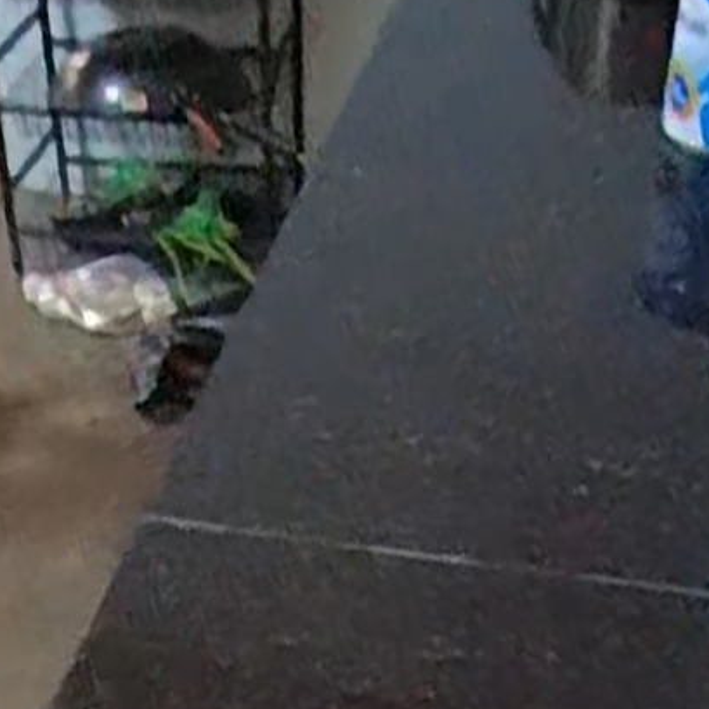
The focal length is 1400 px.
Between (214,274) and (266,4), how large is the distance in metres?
0.464

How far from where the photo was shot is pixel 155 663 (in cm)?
71.3

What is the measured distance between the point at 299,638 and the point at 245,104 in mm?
1727

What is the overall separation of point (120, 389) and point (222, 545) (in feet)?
4.677

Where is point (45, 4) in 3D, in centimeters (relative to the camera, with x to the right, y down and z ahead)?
(-50.1, -56.6, 228.9)

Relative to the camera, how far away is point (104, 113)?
91.69 inches

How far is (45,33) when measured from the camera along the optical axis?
92.94 inches

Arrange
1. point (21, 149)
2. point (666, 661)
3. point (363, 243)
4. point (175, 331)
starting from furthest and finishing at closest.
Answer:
point (21, 149), point (175, 331), point (363, 243), point (666, 661)

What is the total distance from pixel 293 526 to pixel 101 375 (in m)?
1.443

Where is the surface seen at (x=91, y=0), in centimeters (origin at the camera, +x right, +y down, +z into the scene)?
(-43.1, -57.5, 230.7)

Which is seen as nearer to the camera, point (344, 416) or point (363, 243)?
point (344, 416)

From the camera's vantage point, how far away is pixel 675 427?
35.04 inches

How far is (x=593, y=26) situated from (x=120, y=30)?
81.7cm

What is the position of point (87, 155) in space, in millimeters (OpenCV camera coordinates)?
(-459, -342, 2410)

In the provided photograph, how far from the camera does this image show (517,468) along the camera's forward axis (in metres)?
0.834

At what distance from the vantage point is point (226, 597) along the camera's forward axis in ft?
2.475

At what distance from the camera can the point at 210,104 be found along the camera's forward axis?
7.669ft

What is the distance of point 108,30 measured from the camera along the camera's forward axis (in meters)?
2.290

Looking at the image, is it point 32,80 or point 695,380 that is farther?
point 32,80

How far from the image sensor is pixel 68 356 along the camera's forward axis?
222.9 cm

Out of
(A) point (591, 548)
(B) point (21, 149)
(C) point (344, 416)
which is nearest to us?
(A) point (591, 548)

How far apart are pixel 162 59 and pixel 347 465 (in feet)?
5.057

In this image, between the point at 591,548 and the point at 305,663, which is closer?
the point at 305,663
